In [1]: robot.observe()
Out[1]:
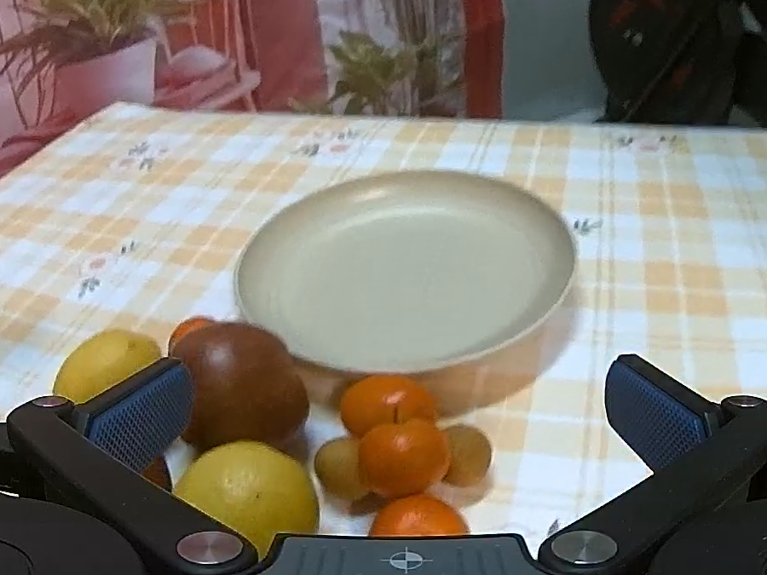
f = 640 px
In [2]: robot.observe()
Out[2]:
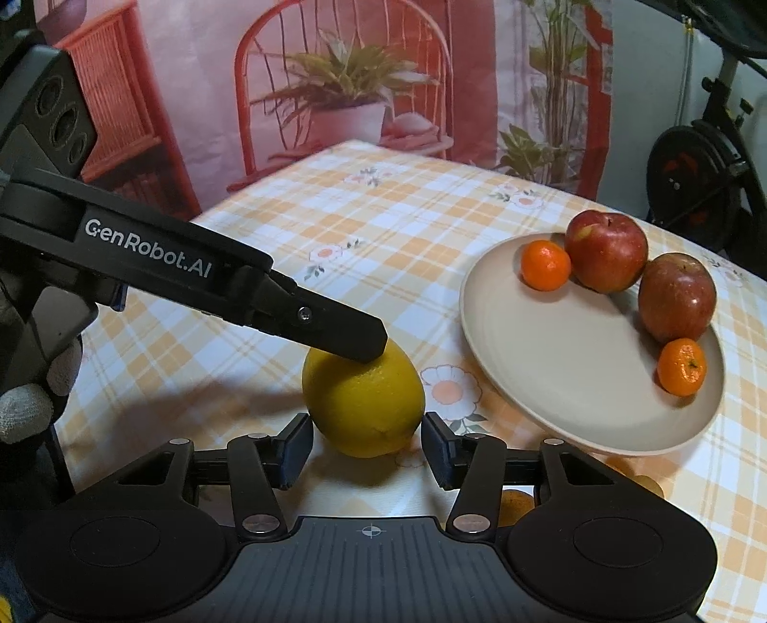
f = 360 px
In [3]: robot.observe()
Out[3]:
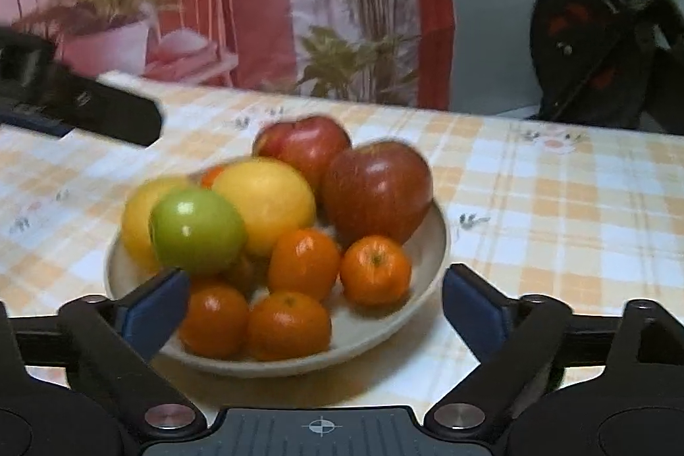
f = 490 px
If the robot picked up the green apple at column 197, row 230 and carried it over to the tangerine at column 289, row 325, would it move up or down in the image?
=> down
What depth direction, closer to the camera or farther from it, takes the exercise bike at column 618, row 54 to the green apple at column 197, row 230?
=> closer
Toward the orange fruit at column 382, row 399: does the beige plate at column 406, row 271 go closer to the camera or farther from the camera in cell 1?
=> closer
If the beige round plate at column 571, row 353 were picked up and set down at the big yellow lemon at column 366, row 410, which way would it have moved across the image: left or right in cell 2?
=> left
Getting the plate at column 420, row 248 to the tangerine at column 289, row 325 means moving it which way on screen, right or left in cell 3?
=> left
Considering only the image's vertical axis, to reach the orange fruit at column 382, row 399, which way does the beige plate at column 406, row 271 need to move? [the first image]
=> down
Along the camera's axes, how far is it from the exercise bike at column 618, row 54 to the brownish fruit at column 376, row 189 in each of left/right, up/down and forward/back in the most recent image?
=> 0.733 m to the left, 0.279 m down, 0.803 m back
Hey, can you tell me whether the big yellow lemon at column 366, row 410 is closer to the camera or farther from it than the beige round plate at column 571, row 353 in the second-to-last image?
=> closer
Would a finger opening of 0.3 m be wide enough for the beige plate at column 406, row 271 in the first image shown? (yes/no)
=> yes
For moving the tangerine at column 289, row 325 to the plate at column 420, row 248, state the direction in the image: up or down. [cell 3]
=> up
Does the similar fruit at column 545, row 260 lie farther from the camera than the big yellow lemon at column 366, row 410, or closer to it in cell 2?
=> farther
